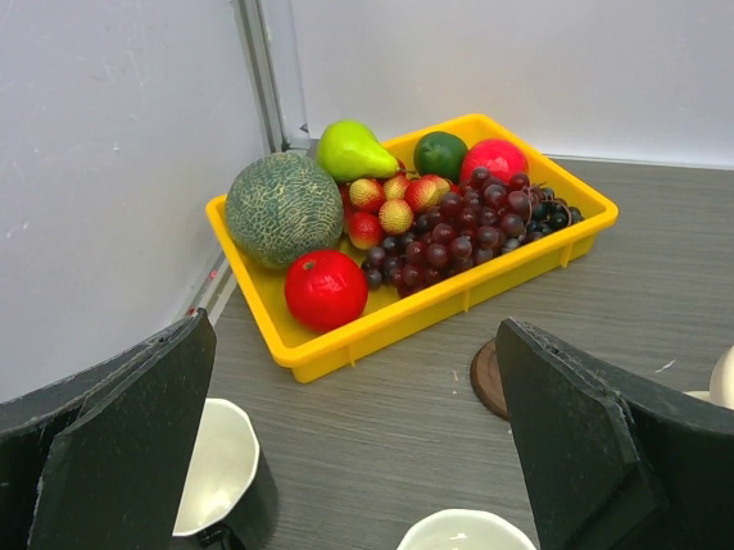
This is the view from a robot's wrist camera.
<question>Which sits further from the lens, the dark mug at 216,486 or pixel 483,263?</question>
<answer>pixel 483,263</answer>
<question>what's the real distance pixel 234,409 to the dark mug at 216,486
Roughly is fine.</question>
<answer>9 cm</answer>
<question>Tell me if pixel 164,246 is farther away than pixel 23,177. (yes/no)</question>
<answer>yes</answer>
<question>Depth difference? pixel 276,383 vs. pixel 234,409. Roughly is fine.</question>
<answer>14 cm</answer>
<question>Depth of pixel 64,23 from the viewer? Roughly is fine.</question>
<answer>38 cm</answer>
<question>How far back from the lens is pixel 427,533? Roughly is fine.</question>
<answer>26 cm</answer>
